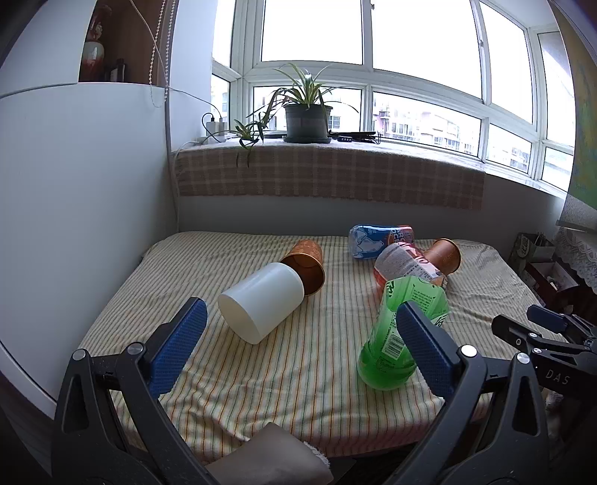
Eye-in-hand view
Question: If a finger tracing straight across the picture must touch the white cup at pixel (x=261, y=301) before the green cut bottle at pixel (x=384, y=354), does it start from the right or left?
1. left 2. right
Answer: 1

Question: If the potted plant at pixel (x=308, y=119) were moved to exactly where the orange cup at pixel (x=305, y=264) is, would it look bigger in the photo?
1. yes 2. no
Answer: 1

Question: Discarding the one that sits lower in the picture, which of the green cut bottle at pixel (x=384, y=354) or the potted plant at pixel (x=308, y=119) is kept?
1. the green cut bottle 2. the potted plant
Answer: 2

